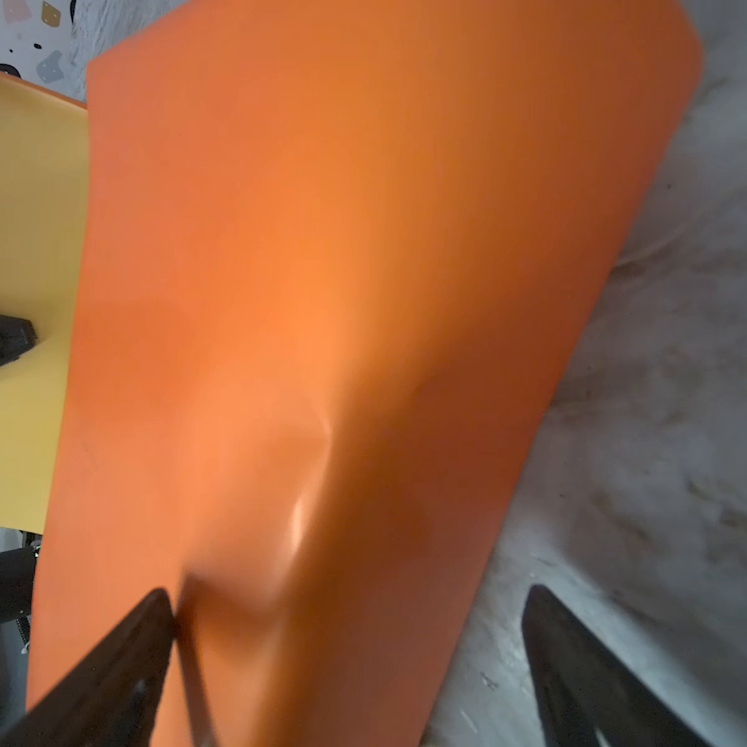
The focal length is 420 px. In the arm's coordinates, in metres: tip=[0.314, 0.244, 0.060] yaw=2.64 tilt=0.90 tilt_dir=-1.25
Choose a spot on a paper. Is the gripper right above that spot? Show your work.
Paper: at (7, 258)
Spot straight below the gripper: (352, 609)
Error right in the image ≈ -0.199 m
Error up in the image ≈ 0.114 m
Image right, in the arm's axes = (cos(yaw), sin(yaw)) = (cos(2.64), sin(2.64)) = (-0.877, 0.481)
Image up, in the arm's axes = (-sin(yaw), cos(yaw)) = (-0.481, -0.877)
Move = error right × image right + error up × image up = -0.199 × (-0.877, 0.481) + 0.114 × (-0.481, -0.877) = (0.120, -0.196) m
Target = tip + move = (0.314, 0.244) + (0.120, -0.196) = (0.434, 0.048) m
Distance to move = √(0.120² + (-0.196)²) = 0.230 m
Lined up (within 0.02 m)? 0.230 ≥ 0.02, so no
